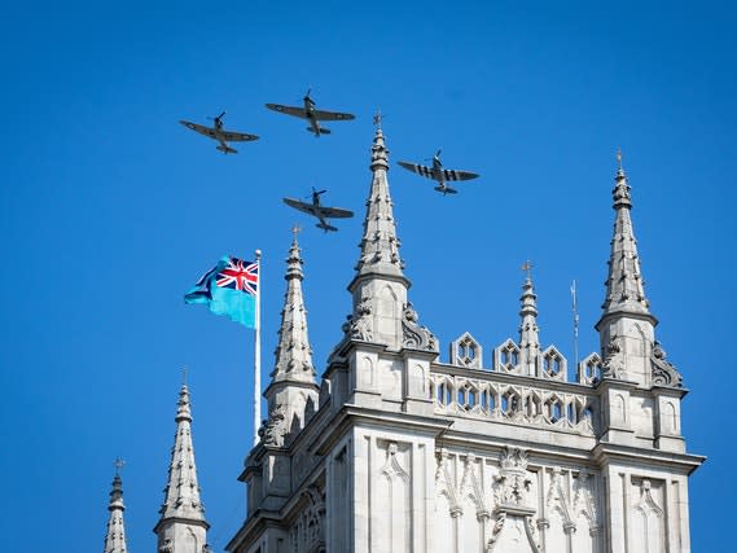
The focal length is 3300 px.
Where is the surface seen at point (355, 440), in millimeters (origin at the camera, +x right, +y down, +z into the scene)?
(-299, 3804, 76377)

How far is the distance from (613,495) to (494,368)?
4347mm

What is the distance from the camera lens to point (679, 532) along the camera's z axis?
78283mm

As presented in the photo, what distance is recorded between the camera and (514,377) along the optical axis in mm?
79486

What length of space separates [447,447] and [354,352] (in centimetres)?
314

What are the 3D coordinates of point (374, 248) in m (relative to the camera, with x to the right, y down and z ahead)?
(0.16, -0.69, 79.50)

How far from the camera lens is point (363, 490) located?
75814mm

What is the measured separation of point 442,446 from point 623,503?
4560 millimetres

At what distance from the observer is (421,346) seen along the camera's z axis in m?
78.2

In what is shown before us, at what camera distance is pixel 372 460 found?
3002 inches

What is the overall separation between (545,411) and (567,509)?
2.62 meters

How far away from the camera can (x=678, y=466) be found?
259 feet

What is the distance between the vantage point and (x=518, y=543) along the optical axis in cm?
7736

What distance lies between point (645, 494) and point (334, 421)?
7.75 meters

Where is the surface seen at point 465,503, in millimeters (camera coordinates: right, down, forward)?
(2276, 5310, 77366)

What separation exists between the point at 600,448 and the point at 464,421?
10.9ft

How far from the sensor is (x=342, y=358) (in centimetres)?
7819

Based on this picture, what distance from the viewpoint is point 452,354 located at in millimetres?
79492
